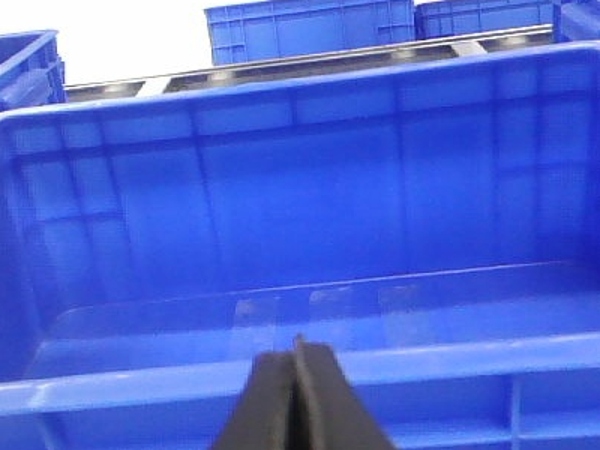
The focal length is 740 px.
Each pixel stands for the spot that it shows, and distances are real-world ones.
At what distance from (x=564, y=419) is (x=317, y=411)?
15.1 centimetres

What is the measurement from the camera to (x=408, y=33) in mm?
1522

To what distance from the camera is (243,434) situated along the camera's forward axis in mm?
87

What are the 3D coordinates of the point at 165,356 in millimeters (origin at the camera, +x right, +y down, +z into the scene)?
(-92, 89, 504)

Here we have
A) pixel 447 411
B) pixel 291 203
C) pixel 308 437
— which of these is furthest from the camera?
pixel 291 203

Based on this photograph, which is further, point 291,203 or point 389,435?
point 291,203

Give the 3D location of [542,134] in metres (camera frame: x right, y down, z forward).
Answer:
(0.164, -0.062, 0.506)

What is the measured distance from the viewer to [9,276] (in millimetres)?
493

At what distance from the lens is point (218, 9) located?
1.52m

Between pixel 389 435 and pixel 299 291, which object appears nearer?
pixel 389 435

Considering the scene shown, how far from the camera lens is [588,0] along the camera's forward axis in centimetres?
65.5

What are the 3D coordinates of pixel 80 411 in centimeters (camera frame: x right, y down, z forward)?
(-6.5, 5.5, 21.9)

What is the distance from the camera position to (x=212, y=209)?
20.83 inches

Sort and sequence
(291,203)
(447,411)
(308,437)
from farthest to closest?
(291,203) → (447,411) → (308,437)

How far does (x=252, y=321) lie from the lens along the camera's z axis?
52.8 cm

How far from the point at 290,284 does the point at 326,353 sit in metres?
0.45

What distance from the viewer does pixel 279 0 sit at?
1.51m

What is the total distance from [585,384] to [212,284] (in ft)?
1.22

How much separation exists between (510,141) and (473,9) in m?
1.44

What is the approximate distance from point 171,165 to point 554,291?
27.9 cm

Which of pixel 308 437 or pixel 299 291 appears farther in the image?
pixel 299 291

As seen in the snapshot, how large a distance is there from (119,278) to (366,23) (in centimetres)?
110.2

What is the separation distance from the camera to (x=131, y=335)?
0.53 meters
